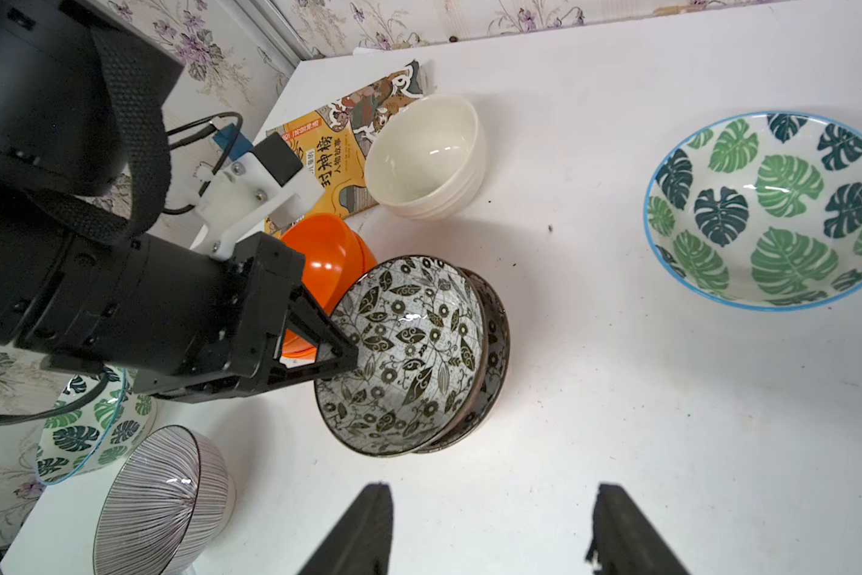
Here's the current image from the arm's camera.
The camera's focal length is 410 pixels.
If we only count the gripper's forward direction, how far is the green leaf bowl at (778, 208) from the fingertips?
19.6cm

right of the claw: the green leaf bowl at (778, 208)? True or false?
true

